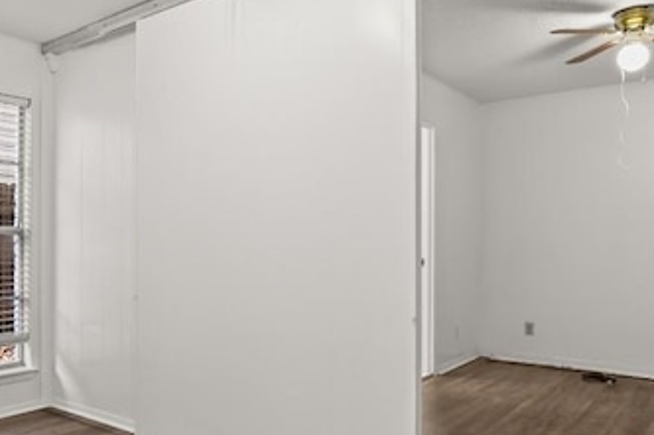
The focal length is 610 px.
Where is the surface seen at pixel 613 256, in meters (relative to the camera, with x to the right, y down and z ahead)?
(2.58, 0.36, 6.34)

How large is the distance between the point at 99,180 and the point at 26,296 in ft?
3.43

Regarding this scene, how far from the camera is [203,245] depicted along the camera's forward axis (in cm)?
334

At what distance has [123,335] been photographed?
3.86 metres

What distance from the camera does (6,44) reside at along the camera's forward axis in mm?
3963

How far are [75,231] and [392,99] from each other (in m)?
2.57

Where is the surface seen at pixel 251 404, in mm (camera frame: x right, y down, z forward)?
(-403, 963, 3148)

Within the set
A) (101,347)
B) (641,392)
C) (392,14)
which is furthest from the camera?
(641,392)

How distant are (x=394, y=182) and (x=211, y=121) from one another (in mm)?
1148

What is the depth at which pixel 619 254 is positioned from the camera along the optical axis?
6.32 metres

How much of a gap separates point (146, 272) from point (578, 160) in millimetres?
4574

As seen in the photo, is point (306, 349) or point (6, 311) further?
point (6, 311)

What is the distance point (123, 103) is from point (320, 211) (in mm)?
1758

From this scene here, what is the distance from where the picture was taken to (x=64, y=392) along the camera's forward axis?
13.7ft

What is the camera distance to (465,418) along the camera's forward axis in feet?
14.9

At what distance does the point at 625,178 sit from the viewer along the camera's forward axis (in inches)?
248

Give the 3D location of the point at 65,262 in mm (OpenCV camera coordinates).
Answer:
(-1904, 334, 4197)

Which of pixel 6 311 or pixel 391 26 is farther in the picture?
pixel 6 311

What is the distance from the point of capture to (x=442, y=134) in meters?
5.98

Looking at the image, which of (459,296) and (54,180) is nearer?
(54,180)

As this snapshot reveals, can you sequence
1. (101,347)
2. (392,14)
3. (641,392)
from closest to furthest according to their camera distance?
1. (392,14)
2. (101,347)
3. (641,392)

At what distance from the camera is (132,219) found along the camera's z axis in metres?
3.81

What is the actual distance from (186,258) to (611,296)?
177 inches
